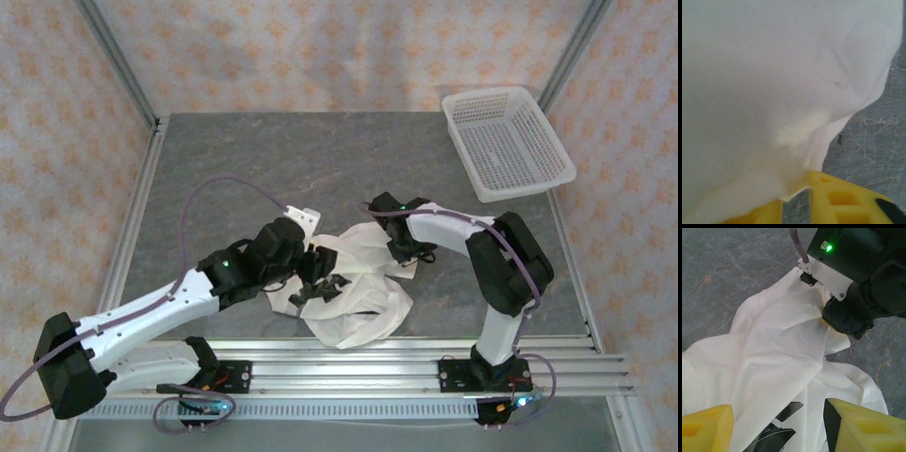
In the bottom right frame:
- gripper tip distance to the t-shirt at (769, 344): 13.2 centimeters
